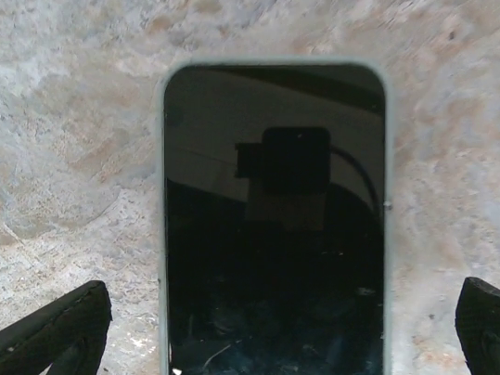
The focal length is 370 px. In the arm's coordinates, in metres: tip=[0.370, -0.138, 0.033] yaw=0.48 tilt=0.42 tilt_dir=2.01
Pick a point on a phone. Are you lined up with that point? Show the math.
Phone: pixel (274, 274)
Where the gripper would land: (281, 266)
Offset right in the picture: about -0.003 m
Offset up in the picture: about -0.003 m
Picture right, in the arm's axes = (cos(yaw), sin(yaw)) = (cos(0.48), sin(0.48)) = (0.887, 0.462)
Picture up, in the arm's axes = (-sin(yaw), cos(yaw)) = (-0.462, 0.887)
Move = offset right * picture right + offset up * picture up = -0.003 * (0.887, 0.462) + (-0.003) * (-0.462, 0.887) = (-0.001, -0.004) m
New position = tip + move = (0.370, -0.138) + (-0.001, -0.004) = (0.369, -0.142) m
Length of the move = sqrt((-0.001)^2 + (-0.004)^2) = 0.004 m
Lined up (within 0.02 m)? 0.004 < 0.02, so yes
